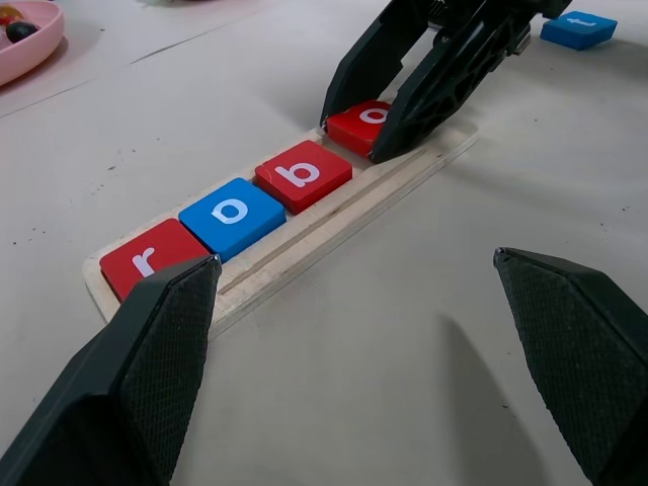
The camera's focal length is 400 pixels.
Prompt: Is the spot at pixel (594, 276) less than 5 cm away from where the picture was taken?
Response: No

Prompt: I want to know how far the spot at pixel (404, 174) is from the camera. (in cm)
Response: 16.7 cm

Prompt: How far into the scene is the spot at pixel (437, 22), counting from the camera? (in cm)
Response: 18.3 cm

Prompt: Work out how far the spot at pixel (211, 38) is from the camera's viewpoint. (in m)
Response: 0.298 m

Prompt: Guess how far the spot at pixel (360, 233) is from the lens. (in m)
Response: 0.151 m

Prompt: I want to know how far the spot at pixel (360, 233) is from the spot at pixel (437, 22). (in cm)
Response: 11.1 cm

